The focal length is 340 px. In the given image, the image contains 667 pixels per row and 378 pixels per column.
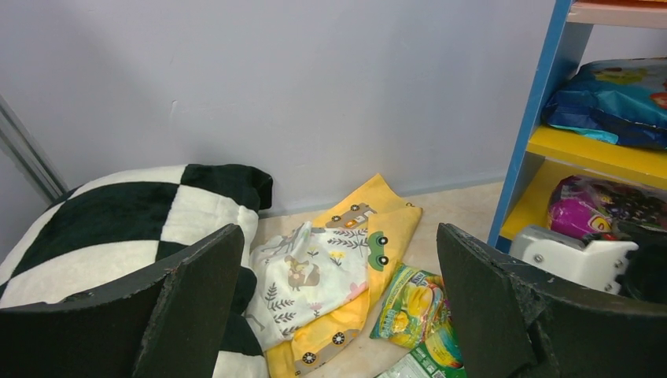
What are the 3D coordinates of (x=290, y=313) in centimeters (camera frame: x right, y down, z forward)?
(-7.2, 18.4, 50.3)

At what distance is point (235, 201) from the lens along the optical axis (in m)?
0.582

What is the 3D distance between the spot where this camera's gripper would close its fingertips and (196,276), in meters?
0.065

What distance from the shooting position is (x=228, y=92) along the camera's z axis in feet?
1.920

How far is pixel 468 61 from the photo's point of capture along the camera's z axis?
0.621 m

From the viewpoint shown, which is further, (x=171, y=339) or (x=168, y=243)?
(x=168, y=243)

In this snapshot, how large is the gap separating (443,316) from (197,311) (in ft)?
1.476

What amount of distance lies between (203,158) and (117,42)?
229mm

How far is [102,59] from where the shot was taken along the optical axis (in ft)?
1.714

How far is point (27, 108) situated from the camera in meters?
0.545

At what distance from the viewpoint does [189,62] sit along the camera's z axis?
1.792ft

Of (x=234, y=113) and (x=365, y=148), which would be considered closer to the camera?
(x=234, y=113)

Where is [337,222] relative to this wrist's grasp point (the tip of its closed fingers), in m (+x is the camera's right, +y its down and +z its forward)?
(-0.002, 0.047, 0.532)

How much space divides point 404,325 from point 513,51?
52.3 centimetres

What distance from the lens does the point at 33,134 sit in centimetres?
56.9

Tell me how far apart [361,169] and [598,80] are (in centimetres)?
44.3

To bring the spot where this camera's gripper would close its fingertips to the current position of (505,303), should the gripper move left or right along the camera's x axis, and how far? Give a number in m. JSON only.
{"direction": "right", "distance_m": 0.043}

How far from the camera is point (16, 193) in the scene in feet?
1.819

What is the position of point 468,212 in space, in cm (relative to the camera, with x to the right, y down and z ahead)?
(26.0, 4.7, 68.2)

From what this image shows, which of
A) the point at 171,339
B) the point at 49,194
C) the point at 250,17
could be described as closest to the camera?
the point at 171,339

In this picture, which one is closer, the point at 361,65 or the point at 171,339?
the point at 171,339

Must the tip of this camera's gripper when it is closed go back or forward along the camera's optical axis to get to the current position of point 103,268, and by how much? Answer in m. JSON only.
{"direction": "forward", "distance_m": 0.206}

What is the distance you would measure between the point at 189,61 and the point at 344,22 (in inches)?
10.18

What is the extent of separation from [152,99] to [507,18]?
627mm

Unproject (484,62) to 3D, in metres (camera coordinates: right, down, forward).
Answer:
(0.270, -0.235, 0.628)

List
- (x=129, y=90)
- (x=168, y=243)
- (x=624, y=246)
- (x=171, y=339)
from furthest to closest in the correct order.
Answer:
1. (x=129, y=90)
2. (x=168, y=243)
3. (x=624, y=246)
4. (x=171, y=339)

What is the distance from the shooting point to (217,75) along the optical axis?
22.27 inches
